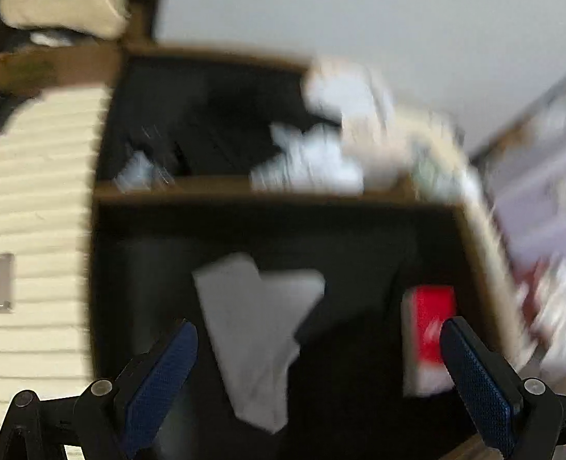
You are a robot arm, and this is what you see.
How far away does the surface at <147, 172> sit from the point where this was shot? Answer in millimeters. 198 millimeters.
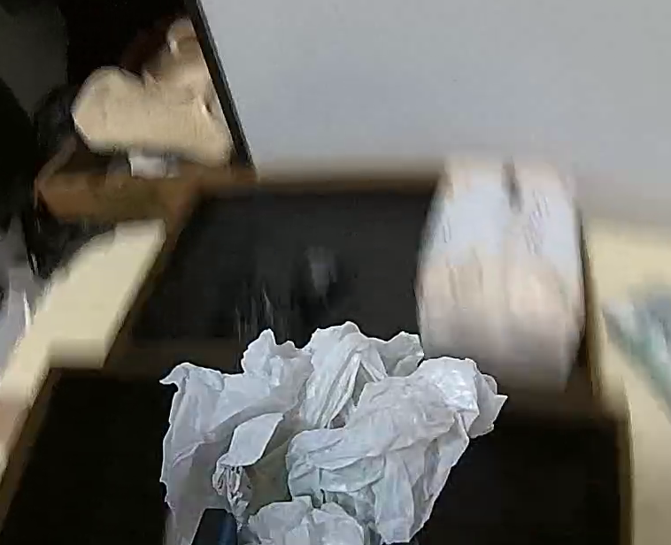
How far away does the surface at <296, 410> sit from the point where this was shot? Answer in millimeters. 135 millimeters.
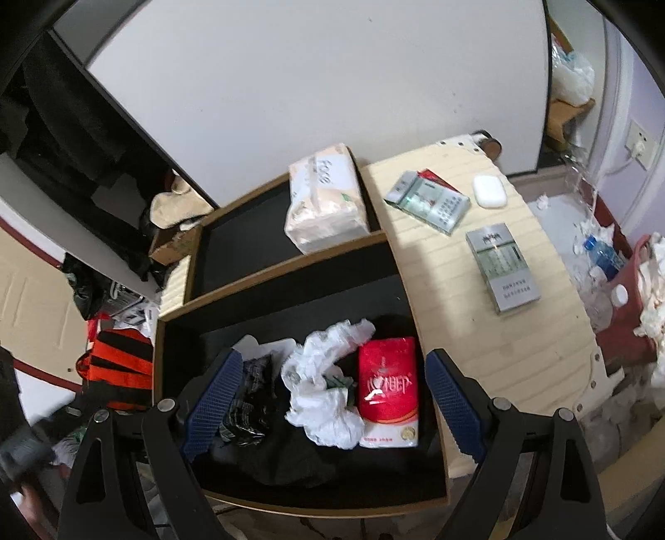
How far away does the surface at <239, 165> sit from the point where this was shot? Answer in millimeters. 373 millimeters.
